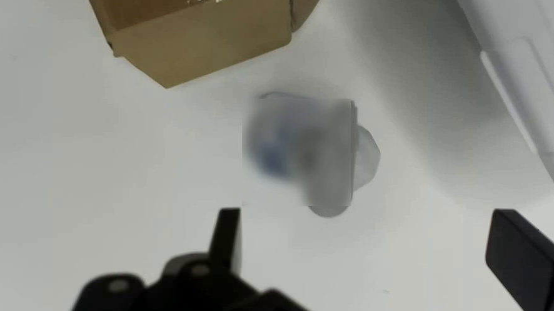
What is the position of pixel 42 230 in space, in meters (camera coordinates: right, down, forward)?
(-0.177, 0.057, 0.344)

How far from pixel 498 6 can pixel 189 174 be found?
0.747ft

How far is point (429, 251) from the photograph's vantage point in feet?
1.216

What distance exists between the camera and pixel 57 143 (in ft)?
1.090

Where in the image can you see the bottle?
[332, 157]

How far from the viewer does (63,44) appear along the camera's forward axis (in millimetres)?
319

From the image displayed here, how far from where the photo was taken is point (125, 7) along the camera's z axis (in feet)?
0.897

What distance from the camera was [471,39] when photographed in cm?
33.6

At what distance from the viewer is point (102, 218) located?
0.345 m

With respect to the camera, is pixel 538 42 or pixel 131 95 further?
pixel 131 95

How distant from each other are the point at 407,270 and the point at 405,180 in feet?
0.253

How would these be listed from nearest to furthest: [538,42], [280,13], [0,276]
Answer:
1. [538,42]
2. [280,13]
3. [0,276]

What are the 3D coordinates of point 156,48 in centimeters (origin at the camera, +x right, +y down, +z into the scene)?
(-7.3, -6.5, 28.0)

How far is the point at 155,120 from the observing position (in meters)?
0.334

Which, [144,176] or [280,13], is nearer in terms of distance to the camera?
[280,13]

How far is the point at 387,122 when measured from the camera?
13.69 inches

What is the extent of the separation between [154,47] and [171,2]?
0.029 m

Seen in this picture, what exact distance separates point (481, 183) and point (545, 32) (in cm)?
16.7
